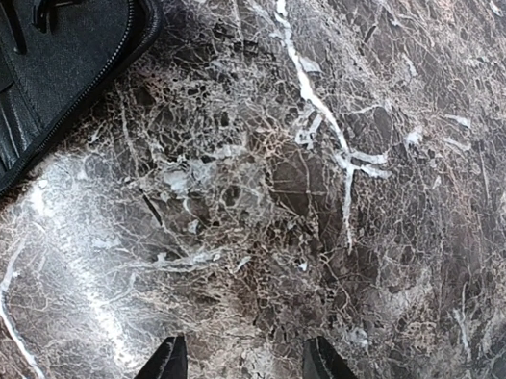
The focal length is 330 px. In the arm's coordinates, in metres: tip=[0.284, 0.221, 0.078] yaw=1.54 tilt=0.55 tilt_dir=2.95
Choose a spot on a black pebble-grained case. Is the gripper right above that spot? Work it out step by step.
Black pebble-grained case: pixel (44, 28)
Going straight down, the gripper lands at: (232, 300)
Error right in the picture ≈ -0.100 m
Error up in the picture ≈ 0.137 m
Picture right, in the arm's axes = (cos(yaw), sin(yaw)) = (cos(1.54), sin(1.54)) = (0.031, 1.000)
Picture up, in the arm's axes = (-sin(yaw), cos(yaw)) = (-1.000, 0.031)
Move = error right × picture right + error up × picture up = -0.100 × (0.031, 1.000) + 0.137 × (-1.000, 0.031) = (-0.140, -0.096) m
Goal = tip + move = (0.284, 0.221) + (-0.140, -0.096) = (0.144, 0.125) m
Length of the move = √((-0.140)² + (-0.096)²) = 0.170 m
Lined up (within 0.02 m)? 0.170 ≥ 0.02, so no
